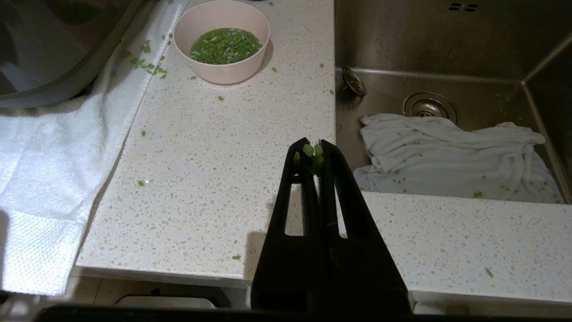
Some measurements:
Q1. Any idea how far the white towel near x=53, y=156 is from point x=416, y=60 in m? No need to be exact.
A1. roughly 0.69 meters

Q2. I'd like the distance from the camera to the white towel near x=53, y=156. Answer in m. No need to be exact.
A2. roughly 0.33 meters

Q3. Tell me how far into the scene point x=416, y=60 sits, measured from the camera. Answer in m. No need to be exact.
A3. roughly 0.65 meters

Q4. Please tell me the depth of point x=178, y=209 as seen from the camera. Answer in m. No need to be exact.
A4. roughly 0.32 meters

Q5. Estimate how far from the lens point x=487, y=169 is. Answer in m. No need to be exact.
A5. roughly 0.58 meters

Q6. Does point x=412, y=235 or point x=261, y=56 sit farther from the camera?
A6. point x=261, y=56

